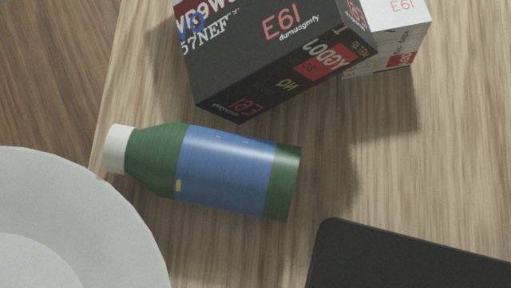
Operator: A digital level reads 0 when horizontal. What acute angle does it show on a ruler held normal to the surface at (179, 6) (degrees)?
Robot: 54
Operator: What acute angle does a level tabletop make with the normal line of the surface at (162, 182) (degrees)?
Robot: 32
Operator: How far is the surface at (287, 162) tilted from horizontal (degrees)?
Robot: 11
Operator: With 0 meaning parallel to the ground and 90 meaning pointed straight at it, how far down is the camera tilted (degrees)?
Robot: 66
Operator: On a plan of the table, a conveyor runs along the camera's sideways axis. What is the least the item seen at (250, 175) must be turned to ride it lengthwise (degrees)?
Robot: 12
